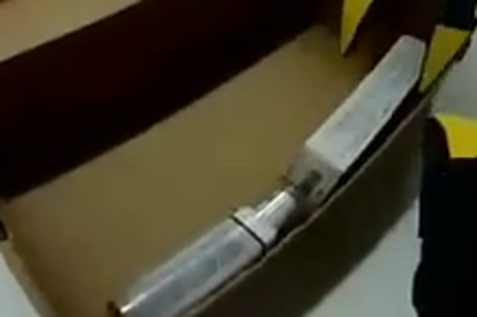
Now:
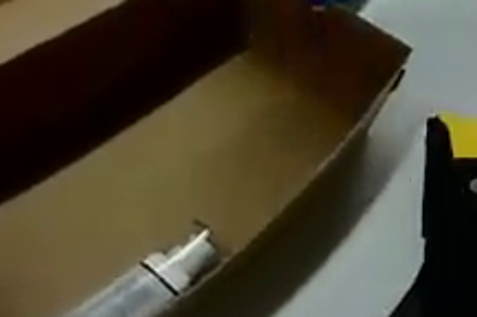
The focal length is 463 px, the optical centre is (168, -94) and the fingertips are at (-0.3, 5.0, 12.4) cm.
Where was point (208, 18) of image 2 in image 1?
out of view
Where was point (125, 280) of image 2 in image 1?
[215, 234]
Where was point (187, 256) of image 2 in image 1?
[273, 211]
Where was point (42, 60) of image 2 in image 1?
[129, 22]
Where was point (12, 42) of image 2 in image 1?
[97, 5]
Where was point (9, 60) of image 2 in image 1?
[96, 21]
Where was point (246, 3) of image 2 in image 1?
out of view
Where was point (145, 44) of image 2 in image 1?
[232, 10]
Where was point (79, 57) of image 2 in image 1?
[163, 22]
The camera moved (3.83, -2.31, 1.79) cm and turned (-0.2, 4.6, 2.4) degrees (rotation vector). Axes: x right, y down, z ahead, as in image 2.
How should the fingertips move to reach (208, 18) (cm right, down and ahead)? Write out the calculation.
In image 1: out of view, so can't triangulate
Depth by eye ≈ 34.1 cm
Right of the camera ≈ 3.0 cm
Down from the camera ≈ 8.5 cm
From the fingertips = (right, down, depth) − fingertips = (3.0, 8.5, 34.1) − (-0.3, 5.0, 12.4) = (3.3, 3.5, 21.7) cm
Between the fingers? no
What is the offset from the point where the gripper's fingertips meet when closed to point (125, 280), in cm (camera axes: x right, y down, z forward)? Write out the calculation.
In image 1: (215, 234)
Lens distortion: too large to triangulate
Depth by eye ≈ 17.5 cm
Right of the camera ≈ -2.2 cm
Down from the camera ≈ 18.8 cm
From the fingertips = (right, down, depth) − fingertips = (-2.2, 18.8, 17.5) − (-0.3, 5.0, 12.4) = (-1.9, 13.8, 5.1) cm
Between the fingers? no
